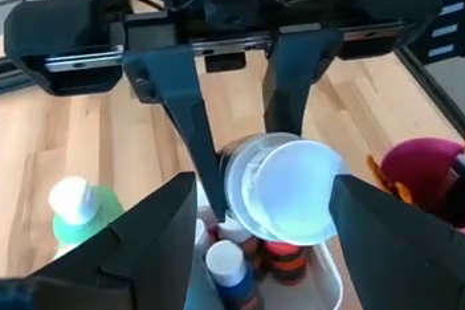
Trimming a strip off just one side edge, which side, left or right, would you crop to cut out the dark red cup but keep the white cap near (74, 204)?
right
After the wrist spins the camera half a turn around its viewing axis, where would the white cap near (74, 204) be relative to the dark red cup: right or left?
right
